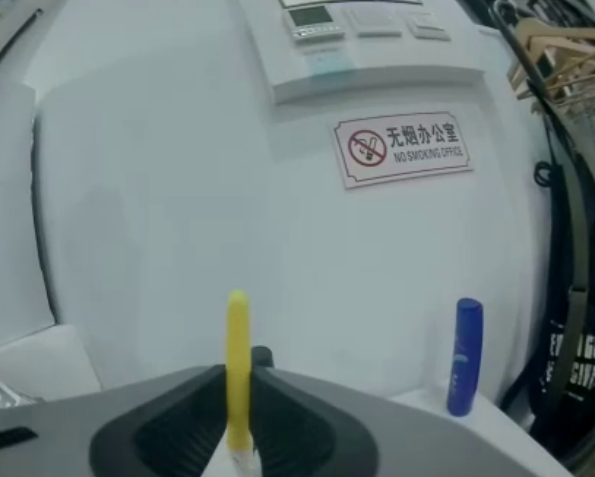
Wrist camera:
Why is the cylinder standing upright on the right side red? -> It isn't red; the upright cylinder on the right is blue.
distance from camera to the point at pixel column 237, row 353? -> ~0.093 m
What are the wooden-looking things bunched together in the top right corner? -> Clothes hangers
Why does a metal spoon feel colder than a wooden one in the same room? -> Metal conducts heat away from your hand faster than wood does, so it feels colder even at the same temperature.
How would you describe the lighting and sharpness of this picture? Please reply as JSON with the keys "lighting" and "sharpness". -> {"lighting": "dim and cool-toned", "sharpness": "slightly soft"}
